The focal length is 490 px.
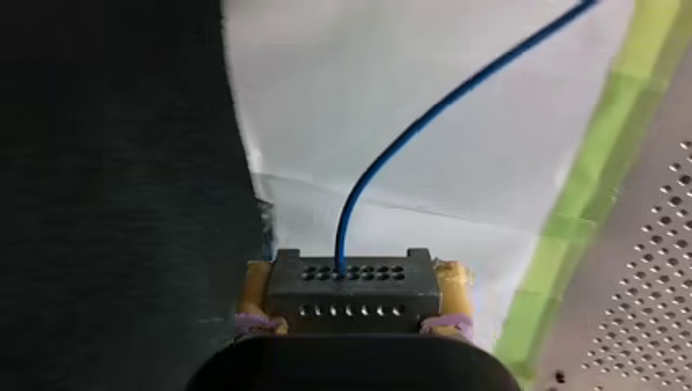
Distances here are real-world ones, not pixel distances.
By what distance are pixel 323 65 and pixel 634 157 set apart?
0.868 ft

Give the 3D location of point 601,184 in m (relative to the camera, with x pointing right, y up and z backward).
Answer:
(0.215, 0.021, -0.419)

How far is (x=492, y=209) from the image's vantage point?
457 millimetres

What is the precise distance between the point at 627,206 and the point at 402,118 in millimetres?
208

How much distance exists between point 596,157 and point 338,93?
0.221m

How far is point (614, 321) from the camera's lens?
1.564ft

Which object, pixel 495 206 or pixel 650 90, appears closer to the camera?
pixel 650 90

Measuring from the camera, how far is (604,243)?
17.64 inches

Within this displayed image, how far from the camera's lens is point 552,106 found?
394 millimetres

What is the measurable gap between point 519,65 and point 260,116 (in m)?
0.226

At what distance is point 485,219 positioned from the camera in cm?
46.4

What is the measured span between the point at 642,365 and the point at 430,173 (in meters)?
0.284

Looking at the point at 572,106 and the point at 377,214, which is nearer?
the point at 572,106

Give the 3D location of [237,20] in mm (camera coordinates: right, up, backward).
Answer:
(-90, 155, -403)

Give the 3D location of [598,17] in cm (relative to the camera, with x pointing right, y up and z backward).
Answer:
(17.8, 13.7, -35.1)

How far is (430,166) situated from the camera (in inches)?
17.76

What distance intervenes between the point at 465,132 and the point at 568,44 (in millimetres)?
102

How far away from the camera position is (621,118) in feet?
1.266

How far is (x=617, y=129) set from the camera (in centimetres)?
39.1

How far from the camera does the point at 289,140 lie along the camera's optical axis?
45.9 cm

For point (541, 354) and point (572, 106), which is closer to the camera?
point (572, 106)
